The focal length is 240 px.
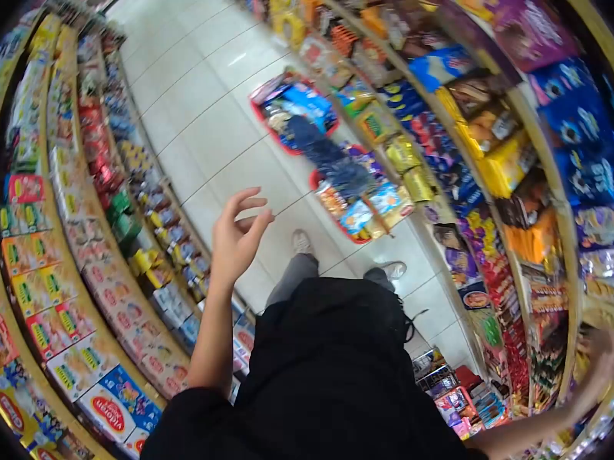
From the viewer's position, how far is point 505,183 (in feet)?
1.239

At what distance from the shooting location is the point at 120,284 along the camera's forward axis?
619 mm

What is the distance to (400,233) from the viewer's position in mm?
1224

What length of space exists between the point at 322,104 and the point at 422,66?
543 millimetres

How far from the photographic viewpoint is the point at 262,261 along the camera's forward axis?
1242 millimetres

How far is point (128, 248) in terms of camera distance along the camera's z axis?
809 mm

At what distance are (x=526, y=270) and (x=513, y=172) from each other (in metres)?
0.323

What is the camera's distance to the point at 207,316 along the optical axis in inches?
11.59

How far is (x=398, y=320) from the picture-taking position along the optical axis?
39.1cm

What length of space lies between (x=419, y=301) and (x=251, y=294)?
0.914 metres

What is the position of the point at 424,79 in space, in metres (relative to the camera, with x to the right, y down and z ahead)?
(0.281, -0.364, 0.436)

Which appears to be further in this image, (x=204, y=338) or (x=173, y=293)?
(x=173, y=293)

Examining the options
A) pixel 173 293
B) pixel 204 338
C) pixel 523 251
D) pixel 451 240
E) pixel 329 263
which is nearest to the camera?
pixel 204 338

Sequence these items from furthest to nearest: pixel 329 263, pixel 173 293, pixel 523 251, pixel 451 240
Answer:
pixel 329 263 > pixel 451 240 > pixel 173 293 > pixel 523 251

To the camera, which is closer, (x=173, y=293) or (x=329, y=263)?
(x=173, y=293)

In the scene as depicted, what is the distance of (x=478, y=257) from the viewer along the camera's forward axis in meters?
0.696

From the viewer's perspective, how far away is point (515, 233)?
0.436 meters

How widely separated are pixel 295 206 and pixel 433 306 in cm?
93.4

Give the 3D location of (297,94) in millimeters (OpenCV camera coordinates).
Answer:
(-44, -573, 882)

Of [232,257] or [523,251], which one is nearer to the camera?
[232,257]

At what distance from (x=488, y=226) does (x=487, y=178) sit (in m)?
0.324

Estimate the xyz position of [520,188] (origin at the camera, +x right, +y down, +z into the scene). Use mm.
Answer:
(497, -98, 377)

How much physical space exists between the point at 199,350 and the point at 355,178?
0.680 m
